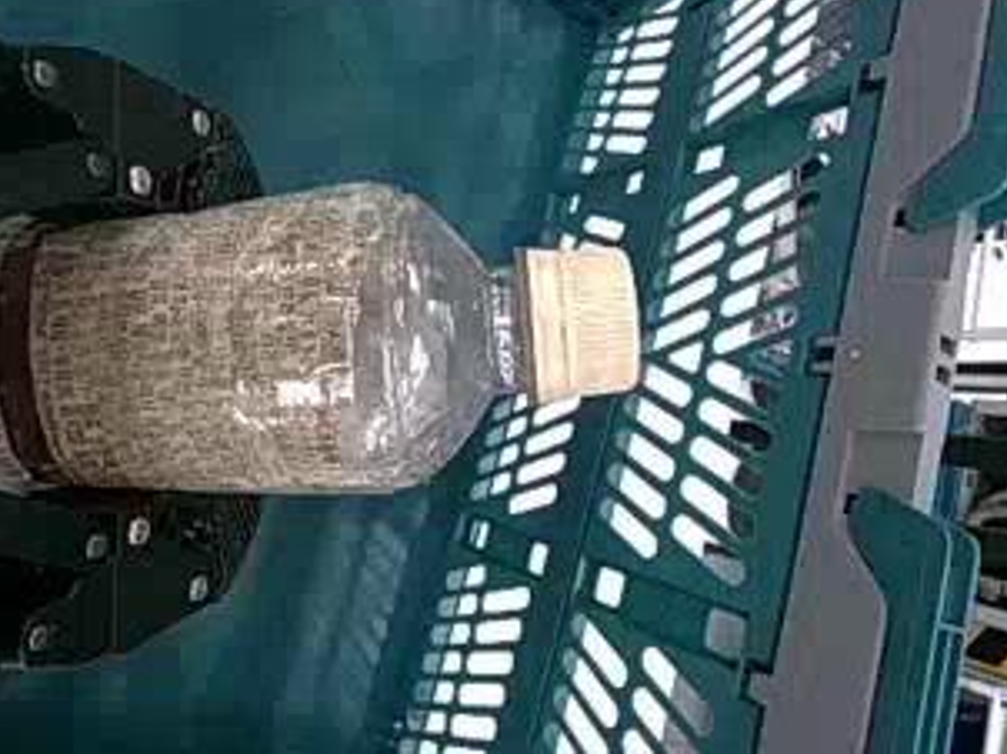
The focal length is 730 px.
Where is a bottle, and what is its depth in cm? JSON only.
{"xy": [281, 341], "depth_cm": 13.1}
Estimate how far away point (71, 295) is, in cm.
14.4
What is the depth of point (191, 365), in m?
0.135
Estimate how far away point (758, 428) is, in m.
0.229
